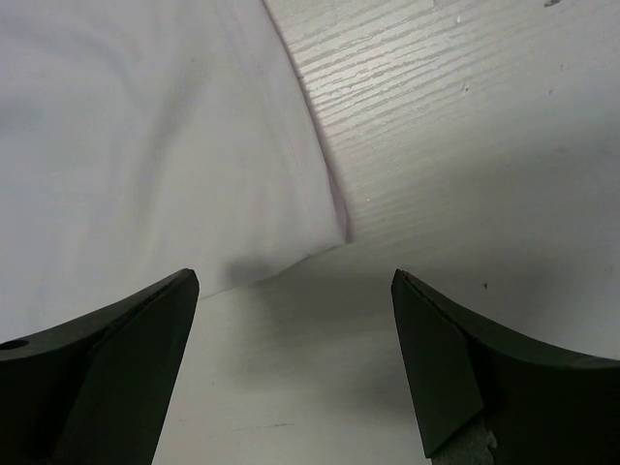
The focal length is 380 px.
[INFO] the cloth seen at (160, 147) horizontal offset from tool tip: left by 6 cm
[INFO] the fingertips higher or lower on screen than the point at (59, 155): lower
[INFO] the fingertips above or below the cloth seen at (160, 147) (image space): below
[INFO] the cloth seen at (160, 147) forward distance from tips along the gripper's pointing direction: 6 cm
